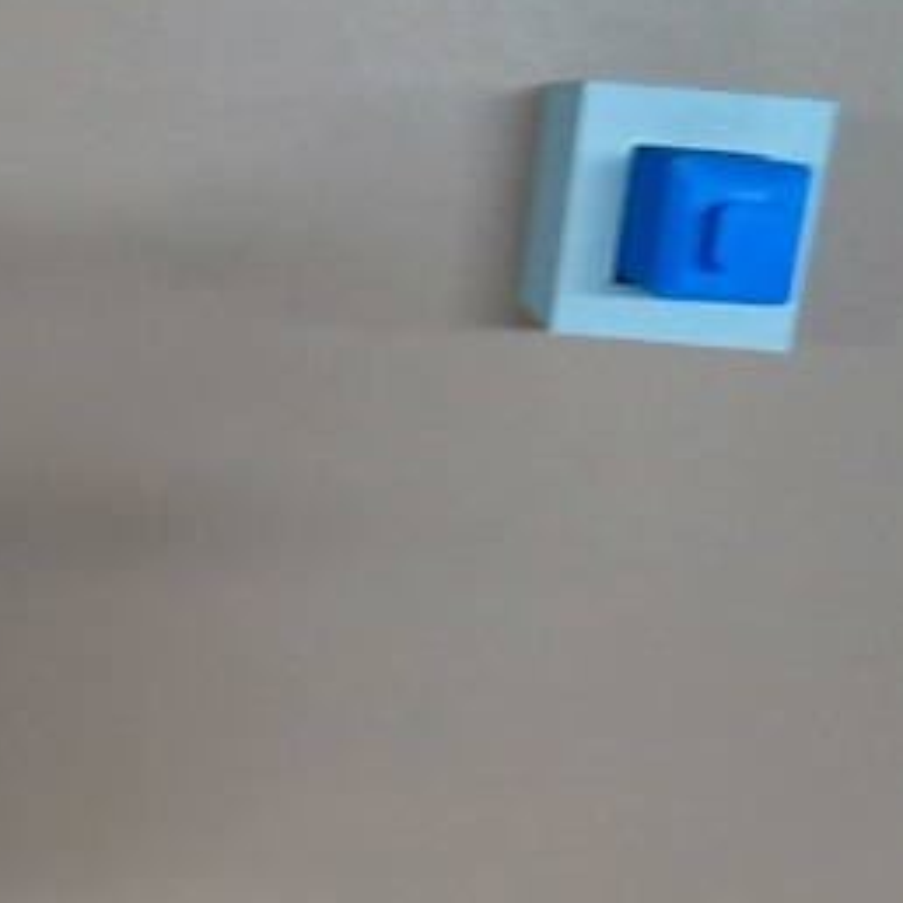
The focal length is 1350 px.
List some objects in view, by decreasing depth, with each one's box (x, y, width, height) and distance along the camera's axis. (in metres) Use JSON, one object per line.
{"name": "light blue square block", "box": [518, 80, 322, 270], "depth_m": 0.479}
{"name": "blue cube", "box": [616, 147, 196, 161], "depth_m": 0.428}

